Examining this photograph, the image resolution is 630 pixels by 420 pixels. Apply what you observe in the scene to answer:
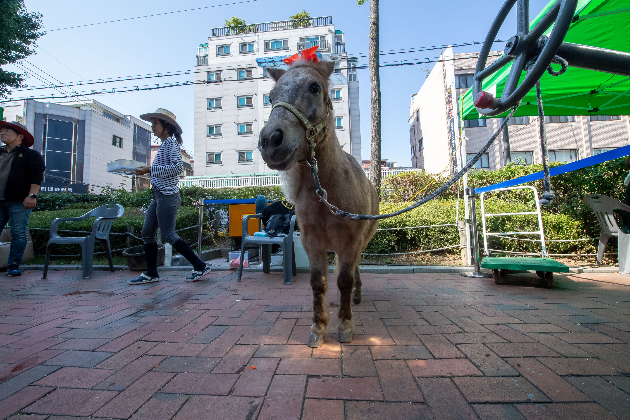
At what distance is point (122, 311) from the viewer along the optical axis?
2.86 m

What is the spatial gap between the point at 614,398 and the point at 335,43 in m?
32.3

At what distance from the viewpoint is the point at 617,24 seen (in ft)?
11.3

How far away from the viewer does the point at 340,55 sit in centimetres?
1998

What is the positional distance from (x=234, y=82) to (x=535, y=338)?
1249 inches

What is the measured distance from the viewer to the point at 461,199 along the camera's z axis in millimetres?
10578

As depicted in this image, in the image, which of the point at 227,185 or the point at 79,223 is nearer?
the point at 79,223

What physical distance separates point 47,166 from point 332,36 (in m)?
34.3

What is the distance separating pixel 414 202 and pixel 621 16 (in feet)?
22.4

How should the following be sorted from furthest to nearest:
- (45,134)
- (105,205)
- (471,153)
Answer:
(45,134)
(471,153)
(105,205)

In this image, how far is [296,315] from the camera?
2750 mm

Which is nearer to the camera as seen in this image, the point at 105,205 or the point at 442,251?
the point at 105,205

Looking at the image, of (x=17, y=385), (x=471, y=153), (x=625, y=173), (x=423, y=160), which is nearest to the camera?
(x=17, y=385)

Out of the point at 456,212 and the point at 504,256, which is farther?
the point at 456,212

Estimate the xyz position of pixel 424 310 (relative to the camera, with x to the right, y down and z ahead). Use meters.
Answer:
(1.08, 1.00, 2.83)

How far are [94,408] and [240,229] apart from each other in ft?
16.6

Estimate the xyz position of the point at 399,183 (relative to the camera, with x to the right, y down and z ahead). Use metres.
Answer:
(3.53, -1.10, 11.91)

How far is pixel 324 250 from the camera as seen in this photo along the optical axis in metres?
2.35

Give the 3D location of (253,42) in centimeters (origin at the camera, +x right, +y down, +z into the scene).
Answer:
(-682, -1862, 3184)

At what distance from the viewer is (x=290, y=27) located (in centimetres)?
3161

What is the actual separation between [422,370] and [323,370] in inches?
23.0

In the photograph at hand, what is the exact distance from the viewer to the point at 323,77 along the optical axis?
217 cm

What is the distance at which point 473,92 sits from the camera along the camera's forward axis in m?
1.41
